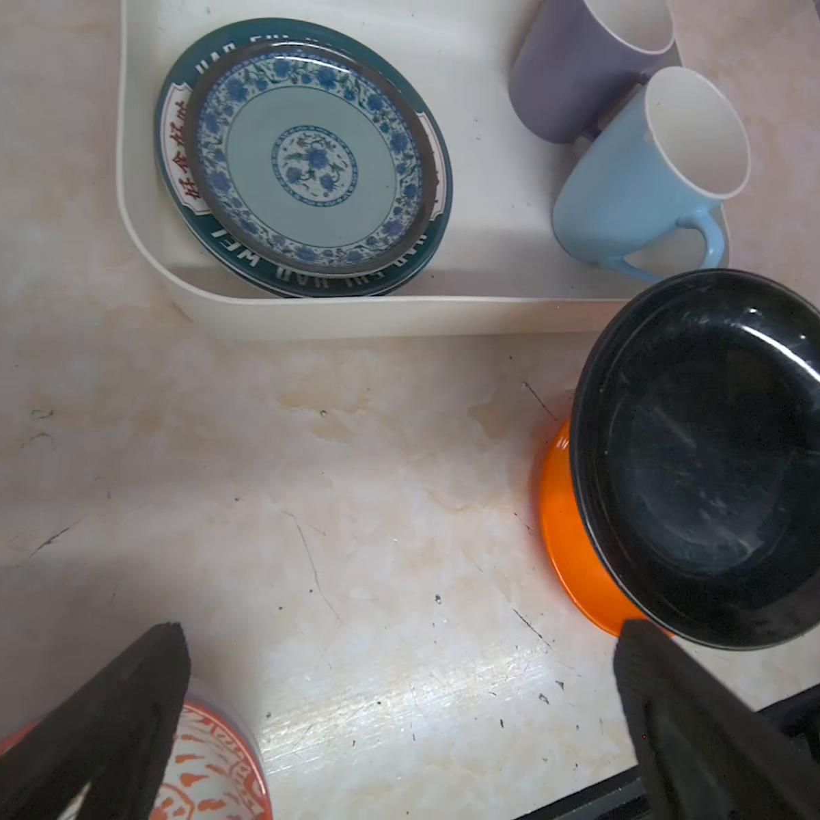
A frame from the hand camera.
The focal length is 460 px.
- Answer left or right: which side of the lavender mug at pixel <592, 44> is the hand on in the photo?
Options: left | right
- left
- Given that the light-blue mug at pixel <665, 163> won't move, must the teal patterned plate at pixel <301, 146> go left or right to reach it?
Options: left | right
- right
- Will the fingertips stop short of the lavender mug at pixel <592, 44> if the gripper is pushed forward 0.4 m?
Options: Yes | No
- No
